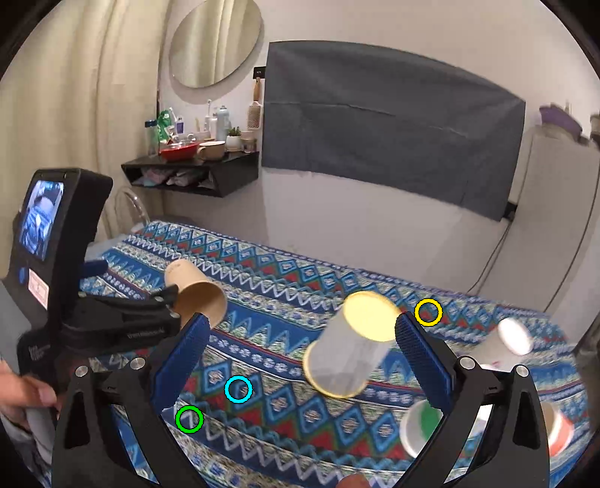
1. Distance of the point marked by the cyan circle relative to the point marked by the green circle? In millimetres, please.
61 mm.
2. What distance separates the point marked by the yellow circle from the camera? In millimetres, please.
300 mm.
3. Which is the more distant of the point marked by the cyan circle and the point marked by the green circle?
The point marked by the cyan circle.
